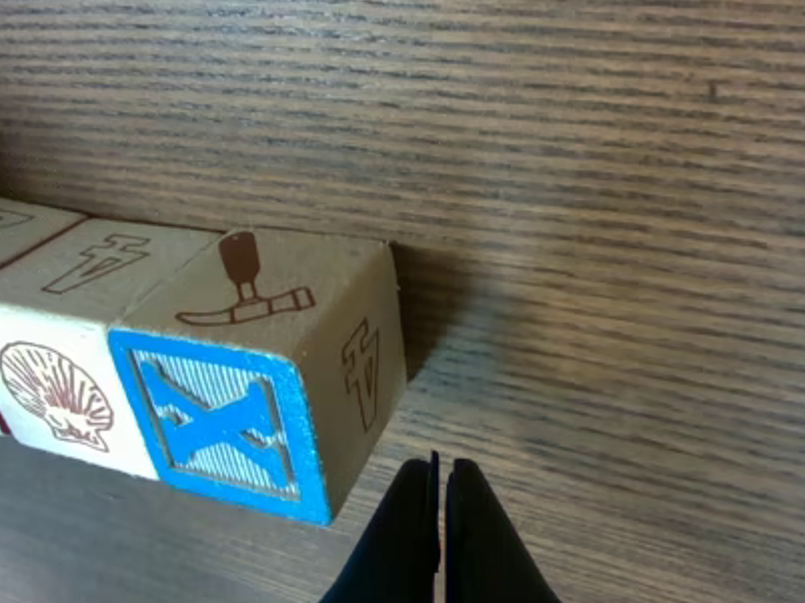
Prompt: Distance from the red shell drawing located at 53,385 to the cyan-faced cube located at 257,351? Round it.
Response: 4 centimetres

